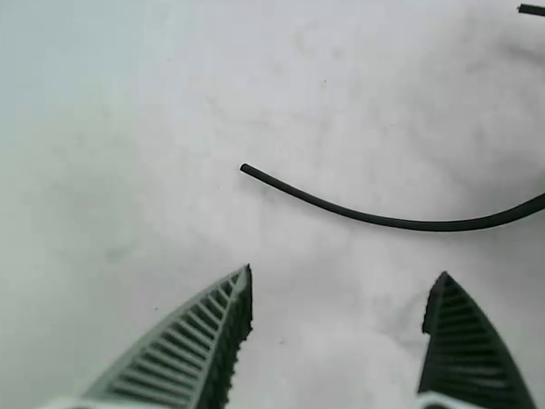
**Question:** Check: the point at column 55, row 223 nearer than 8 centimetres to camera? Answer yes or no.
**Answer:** no

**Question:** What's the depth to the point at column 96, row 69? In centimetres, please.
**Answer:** From the lens, the point at column 96, row 69 is about 21.5 centimetres away.

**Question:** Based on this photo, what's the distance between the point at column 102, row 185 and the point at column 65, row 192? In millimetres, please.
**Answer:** The straight-line distance between the point at column 102, row 185 and the point at column 65, row 192 is 20 millimetres.

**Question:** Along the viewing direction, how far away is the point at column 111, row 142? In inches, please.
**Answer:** The distance between the lens and the point at column 111, row 142 is 8.0 inches.

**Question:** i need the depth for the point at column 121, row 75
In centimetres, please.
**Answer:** The depth of the point at column 121, row 75 is 21.1 centimetres.

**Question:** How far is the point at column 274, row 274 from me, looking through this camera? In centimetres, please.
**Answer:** Relative to the camera, the point at column 274, row 274 sits at a depth of 17.4 centimetres.

